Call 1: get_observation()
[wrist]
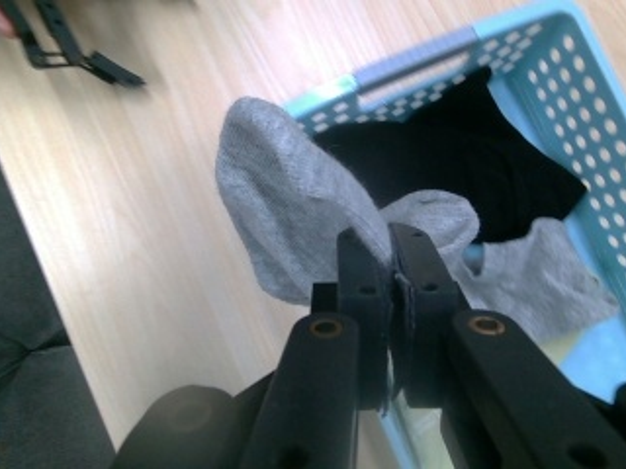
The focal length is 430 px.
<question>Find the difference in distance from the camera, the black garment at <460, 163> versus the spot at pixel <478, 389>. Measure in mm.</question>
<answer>about 249 mm</answer>
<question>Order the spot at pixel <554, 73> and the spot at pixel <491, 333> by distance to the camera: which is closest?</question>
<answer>the spot at pixel <491, 333></answer>
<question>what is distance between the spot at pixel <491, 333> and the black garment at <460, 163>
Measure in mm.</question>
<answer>about 263 mm</answer>
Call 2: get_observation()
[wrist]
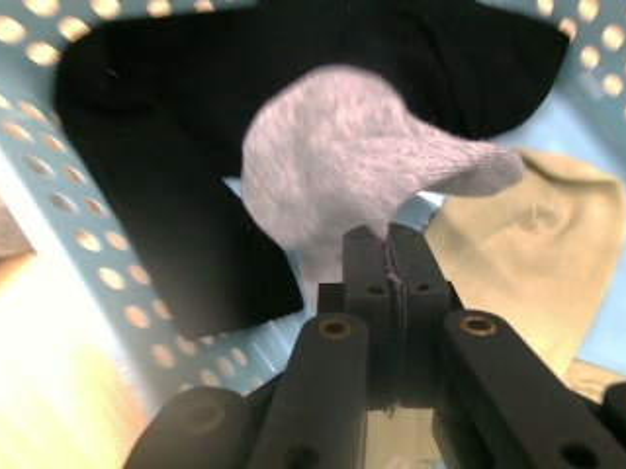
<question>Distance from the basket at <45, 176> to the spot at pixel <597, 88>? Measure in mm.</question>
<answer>about 214 mm</answer>
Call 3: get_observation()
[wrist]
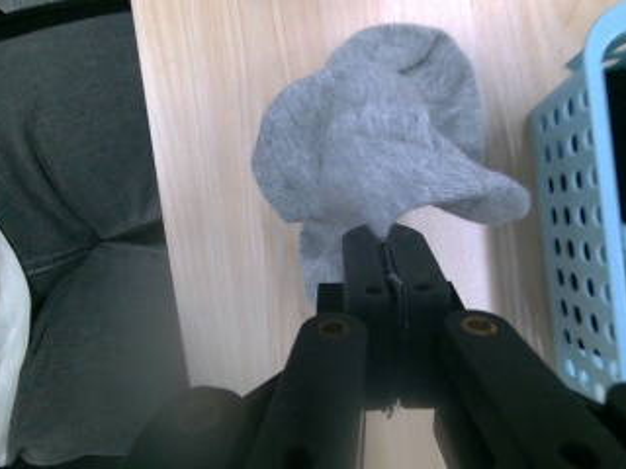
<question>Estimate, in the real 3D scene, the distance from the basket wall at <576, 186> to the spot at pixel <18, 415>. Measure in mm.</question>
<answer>about 412 mm</answer>
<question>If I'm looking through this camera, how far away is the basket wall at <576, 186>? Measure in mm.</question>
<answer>about 169 mm</answer>
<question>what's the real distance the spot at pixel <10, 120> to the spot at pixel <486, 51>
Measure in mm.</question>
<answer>about 341 mm</answer>
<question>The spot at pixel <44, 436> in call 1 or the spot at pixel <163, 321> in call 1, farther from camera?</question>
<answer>the spot at pixel <44, 436> in call 1</answer>
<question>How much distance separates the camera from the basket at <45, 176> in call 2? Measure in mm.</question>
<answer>about 145 mm</answer>
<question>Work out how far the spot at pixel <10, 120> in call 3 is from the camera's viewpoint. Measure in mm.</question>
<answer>about 336 mm</answer>
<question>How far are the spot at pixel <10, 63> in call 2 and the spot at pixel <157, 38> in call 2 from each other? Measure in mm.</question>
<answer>about 54 mm</answer>
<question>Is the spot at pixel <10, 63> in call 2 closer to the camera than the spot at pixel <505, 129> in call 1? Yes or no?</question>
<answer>yes</answer>
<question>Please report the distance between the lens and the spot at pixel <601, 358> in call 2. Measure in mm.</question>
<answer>about 181 mm</answer>
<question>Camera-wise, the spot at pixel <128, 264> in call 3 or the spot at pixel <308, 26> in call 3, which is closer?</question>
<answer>the spot at pixel <308, 26> in call 3</answer>
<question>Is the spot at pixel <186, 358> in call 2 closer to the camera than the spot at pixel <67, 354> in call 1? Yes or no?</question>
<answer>yes</answer>
